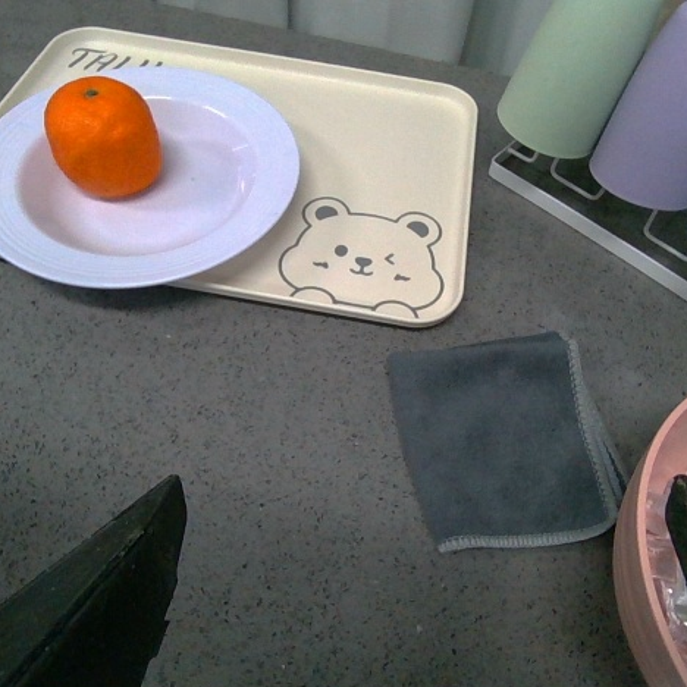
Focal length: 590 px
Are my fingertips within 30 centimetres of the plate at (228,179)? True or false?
False.

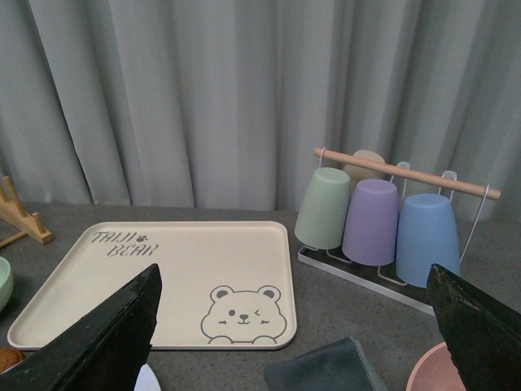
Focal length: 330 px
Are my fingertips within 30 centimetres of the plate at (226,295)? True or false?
False.

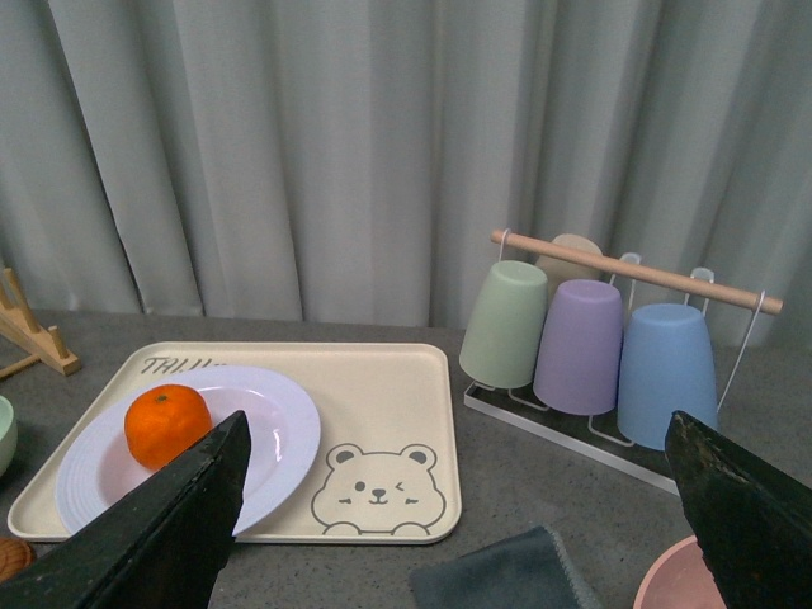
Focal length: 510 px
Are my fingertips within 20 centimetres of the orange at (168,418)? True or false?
False.

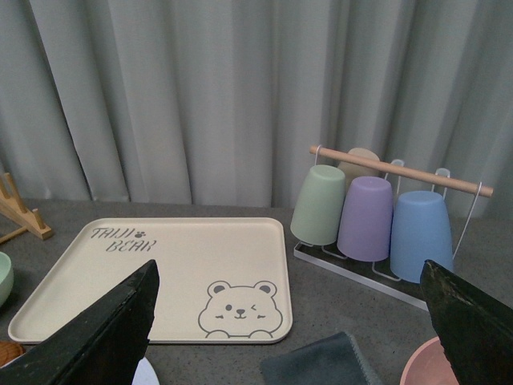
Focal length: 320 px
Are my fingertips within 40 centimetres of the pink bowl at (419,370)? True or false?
True.

